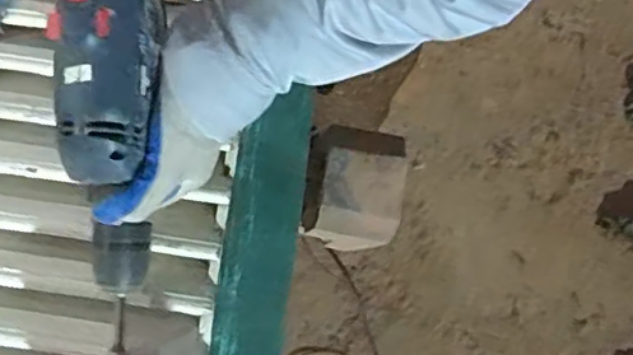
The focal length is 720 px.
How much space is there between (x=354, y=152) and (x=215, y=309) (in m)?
0.163

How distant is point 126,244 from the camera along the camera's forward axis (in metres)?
0.484

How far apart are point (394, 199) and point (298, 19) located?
8.74 inches

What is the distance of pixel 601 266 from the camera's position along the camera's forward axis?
1322 mm

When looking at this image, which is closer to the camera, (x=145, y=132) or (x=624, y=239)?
(x=145, y=132)

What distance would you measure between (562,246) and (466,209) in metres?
0.175

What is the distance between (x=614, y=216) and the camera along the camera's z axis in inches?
52.45

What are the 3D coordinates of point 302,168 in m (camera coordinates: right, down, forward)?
(-0.012, -0.007, 0.564)

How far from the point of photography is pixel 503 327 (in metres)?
1.289

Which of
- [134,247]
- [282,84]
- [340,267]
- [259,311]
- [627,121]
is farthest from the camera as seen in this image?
[627,121]

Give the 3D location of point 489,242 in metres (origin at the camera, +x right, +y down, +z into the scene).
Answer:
(0.303, 0.112, 1.320)

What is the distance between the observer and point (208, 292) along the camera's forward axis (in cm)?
53.1

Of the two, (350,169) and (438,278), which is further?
(438,278)

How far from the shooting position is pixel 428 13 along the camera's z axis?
371 millimetres

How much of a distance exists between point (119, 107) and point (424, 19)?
19.8 cm

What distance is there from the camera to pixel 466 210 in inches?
52.05

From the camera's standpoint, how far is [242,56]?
0.427 m

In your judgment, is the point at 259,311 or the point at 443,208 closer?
the point at 259,311

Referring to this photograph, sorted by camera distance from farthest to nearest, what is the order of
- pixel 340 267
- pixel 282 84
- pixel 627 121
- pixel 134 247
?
pixel 627 121 > pixel 340 267 > pixel 134 247 > pixel 282 84

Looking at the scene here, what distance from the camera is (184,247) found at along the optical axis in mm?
534

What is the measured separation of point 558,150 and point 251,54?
3.442 feet

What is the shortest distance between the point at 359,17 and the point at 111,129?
0.174m

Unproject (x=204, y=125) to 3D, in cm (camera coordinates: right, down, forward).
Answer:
(-7.2, -3.3, 45.2)
